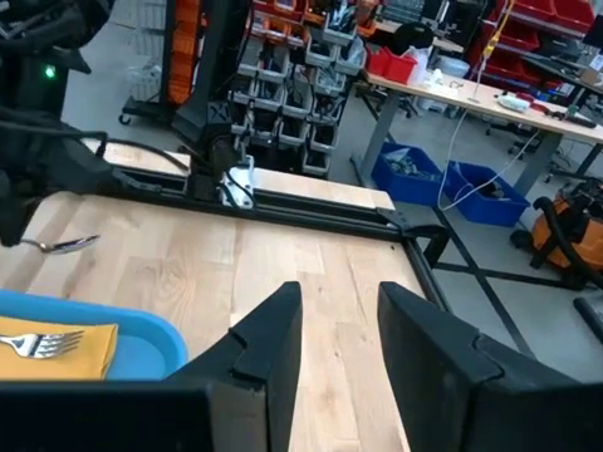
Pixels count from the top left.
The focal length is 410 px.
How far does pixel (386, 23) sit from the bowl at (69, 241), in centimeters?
approx. 420.8 cm
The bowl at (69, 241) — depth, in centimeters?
approx. 53.8 cm
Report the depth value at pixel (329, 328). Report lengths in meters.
approx. 0.534 m
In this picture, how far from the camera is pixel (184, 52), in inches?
approx. 95.5 in
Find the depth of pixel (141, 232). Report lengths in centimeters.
approx. 58.9 cm
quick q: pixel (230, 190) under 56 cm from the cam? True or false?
false
